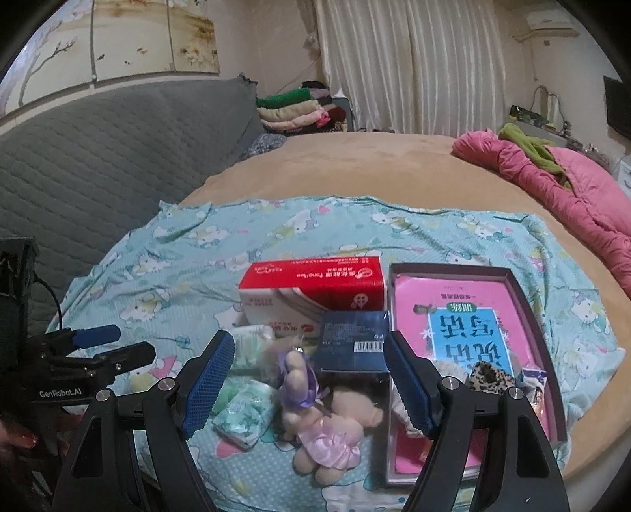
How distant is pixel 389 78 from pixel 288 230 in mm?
2588

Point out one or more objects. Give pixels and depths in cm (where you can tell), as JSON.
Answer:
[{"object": "dark blue box", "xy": [352, 338], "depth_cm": 23.4}, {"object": "leopard scrunchie", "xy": [491, 376], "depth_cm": 18.1}, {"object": "grey headboard", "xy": [98, 158]}, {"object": "pink dress", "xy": [327, 425], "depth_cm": 19.4}, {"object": "dark open box", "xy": [525, 315]}, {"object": "pink quilt", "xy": [597, 187]}]

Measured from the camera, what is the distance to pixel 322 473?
6.40 inches

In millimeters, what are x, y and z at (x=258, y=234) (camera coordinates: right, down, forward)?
(-121, -81, 553)

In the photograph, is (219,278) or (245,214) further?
(245,214)

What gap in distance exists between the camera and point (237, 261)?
46.5 cm

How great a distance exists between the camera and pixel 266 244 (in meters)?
0.51

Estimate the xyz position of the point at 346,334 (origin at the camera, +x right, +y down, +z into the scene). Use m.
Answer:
(0.035, 0.066, 0.240)

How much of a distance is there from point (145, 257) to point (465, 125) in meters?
3.22

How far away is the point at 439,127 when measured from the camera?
86.23 inches

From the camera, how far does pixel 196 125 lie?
94.4cm

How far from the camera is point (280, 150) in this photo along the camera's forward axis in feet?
4.12

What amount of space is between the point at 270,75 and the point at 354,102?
100.5 cm

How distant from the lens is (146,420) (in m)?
0.05

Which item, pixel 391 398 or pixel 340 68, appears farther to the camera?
pixel 340 68

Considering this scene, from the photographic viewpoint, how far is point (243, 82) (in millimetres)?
1427

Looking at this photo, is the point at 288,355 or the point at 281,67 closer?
the point at 288,355

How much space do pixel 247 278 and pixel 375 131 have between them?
259.2cm
